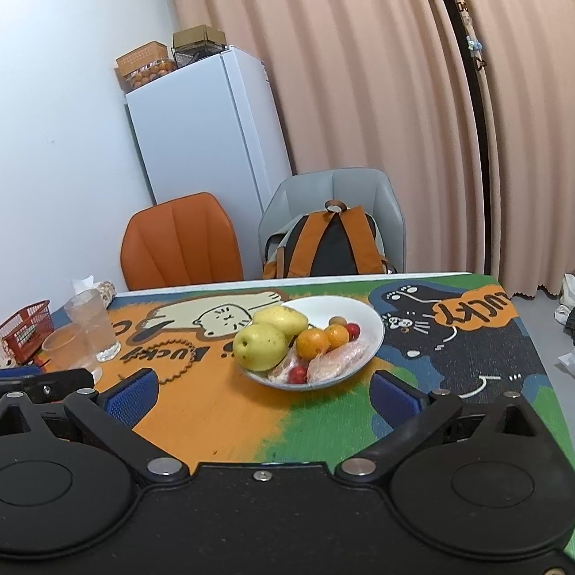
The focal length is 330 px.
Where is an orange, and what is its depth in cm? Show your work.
Location: (313, 342)
Endpoints: (296, 351), (327, 334)
Span in the image = sqrt((327 - 296)^2 + (351 - 334)^2) = 35 px
Actual span ≈ 4.4 cm
Distance from the camera = focal length * actual span / span in the image = 330 * 4.4 / 35 = 41.5 cm
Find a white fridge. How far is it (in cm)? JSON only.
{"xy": [205, 122], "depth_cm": 117.7}
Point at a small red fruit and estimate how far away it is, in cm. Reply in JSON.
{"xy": [352, 328], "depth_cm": 45.5}
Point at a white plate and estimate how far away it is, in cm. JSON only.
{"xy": [320, 308], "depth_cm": 52.1}
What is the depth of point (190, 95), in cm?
113.0
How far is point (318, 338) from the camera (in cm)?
41.0
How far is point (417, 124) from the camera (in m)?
1.31
